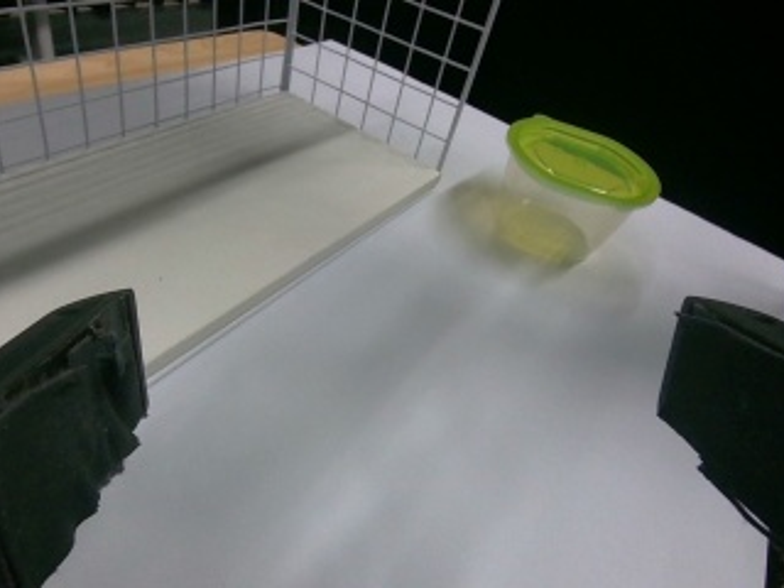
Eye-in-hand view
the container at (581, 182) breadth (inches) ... 3.1
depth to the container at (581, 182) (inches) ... 12.8
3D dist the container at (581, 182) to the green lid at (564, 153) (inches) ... 1.9
